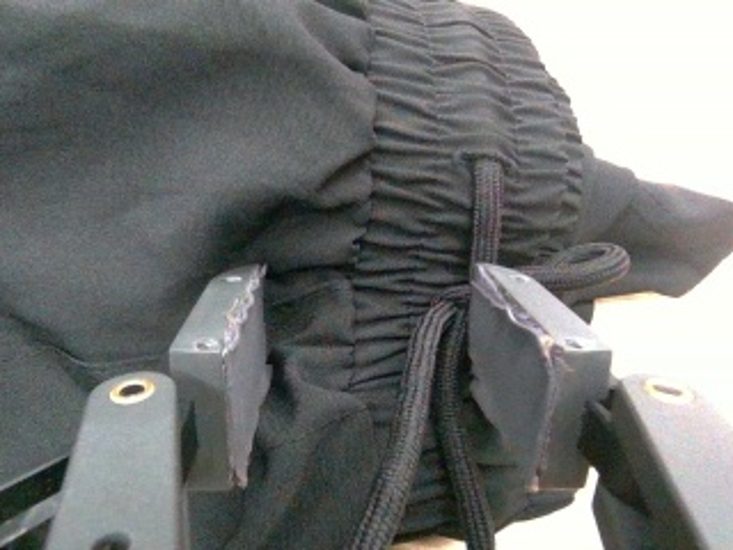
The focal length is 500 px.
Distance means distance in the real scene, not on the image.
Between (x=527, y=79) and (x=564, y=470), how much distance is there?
8.2 cm

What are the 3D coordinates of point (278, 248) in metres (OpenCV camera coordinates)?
(-0.018, -0.005, 0.099)

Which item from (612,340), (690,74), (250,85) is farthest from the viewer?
(690,74)

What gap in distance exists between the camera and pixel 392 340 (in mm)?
103

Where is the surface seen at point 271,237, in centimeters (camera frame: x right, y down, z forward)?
(-1.9, -0.8, 9.8)

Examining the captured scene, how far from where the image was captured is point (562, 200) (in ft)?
0.36

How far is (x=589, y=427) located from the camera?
6.9 centimetres

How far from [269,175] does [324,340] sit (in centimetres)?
3.4

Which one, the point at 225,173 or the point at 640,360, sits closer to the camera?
the point at 225,173

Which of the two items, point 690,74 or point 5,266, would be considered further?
point 690,74

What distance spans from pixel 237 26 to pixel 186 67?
12 mm

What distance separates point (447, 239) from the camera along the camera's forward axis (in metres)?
0.10

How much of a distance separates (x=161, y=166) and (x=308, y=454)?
6.3 centimetres

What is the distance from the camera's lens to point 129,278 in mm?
94

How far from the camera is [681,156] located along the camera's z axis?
7.60 inches

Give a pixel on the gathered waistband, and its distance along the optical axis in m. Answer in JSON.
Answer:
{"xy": [415, 230], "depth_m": 0.102}

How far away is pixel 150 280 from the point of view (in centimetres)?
9.5

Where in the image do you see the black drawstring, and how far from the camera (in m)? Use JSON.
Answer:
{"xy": [450, 344], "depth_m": 0.103}

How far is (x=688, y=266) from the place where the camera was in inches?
6.15
